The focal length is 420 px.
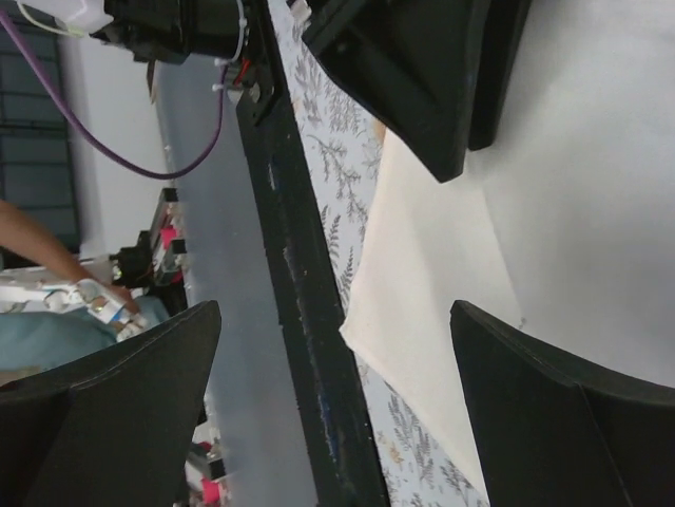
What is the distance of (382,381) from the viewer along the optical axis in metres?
0.302

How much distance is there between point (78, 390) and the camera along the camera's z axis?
70 mm

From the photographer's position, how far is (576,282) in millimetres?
175

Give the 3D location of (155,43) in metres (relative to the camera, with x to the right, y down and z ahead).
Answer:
(-0.165, -0.193, 0.371)

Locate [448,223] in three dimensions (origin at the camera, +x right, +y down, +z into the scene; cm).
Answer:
(6.2, -1.9, 23.1)

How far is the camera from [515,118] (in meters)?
0.191

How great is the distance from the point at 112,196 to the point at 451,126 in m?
2.340

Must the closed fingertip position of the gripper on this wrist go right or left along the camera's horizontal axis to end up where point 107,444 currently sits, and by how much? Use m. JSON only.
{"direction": "left", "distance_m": 0.042}

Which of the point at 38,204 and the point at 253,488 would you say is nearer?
the point at 253,488

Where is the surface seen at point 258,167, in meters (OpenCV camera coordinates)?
(-0.087, -0.099, 0.454)

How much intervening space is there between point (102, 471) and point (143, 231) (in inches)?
41.28

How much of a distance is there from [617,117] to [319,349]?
290mm

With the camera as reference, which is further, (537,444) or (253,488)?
(253,488)

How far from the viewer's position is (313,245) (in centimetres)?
36.8

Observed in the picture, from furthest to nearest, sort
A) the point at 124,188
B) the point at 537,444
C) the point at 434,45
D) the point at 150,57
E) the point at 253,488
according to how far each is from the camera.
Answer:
1. the point at 124,188
2. the point at 253,488
3. the point at 150,57
4. the point at 434,45
5. the point at 537,444

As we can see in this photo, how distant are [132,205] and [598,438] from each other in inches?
95.12

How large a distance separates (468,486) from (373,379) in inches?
3.79

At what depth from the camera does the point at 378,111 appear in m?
0.174

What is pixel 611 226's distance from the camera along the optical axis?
162mm

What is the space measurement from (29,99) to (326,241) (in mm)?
2435

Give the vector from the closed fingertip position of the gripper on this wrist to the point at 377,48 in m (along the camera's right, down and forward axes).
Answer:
(0.016, -0.099, 0.007)

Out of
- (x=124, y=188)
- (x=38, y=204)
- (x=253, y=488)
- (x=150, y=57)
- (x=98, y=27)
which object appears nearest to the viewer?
(x=98, y=27)

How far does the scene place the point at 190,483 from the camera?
0.898m

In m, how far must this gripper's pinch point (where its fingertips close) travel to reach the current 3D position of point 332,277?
0.198

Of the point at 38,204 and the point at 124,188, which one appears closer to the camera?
the point at 38,204

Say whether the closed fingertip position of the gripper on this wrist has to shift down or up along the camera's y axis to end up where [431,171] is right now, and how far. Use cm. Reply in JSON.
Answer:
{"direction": "up", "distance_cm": 5.8}

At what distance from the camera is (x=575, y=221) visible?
0.173 meters
